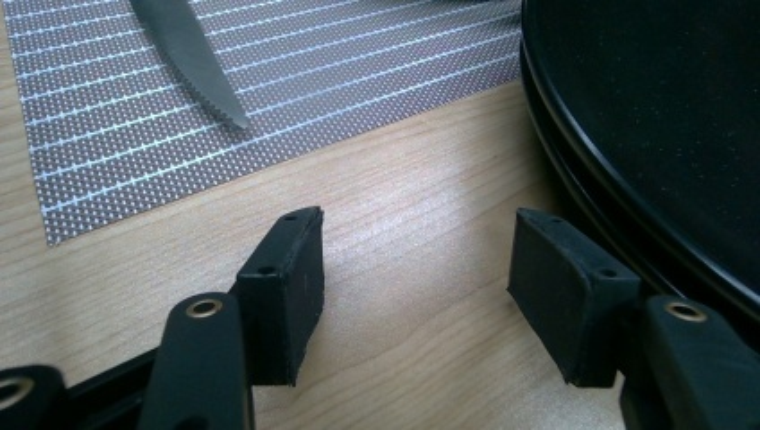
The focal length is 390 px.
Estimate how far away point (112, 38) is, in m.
0.152
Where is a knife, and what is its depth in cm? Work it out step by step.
Location: (189, 54)
Opposite edges: (173, 74), (213, 54)
Span in the image = √((213 − 173)² + (74 − 54)²) = 45 px
Real span ≈ 1.7 cm
Distance from the camera = focal length × real span ÷ span in the image = 390 × 1.7 ÷ 45 = 14.7 cm
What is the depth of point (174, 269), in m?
0.107
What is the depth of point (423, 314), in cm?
10.7
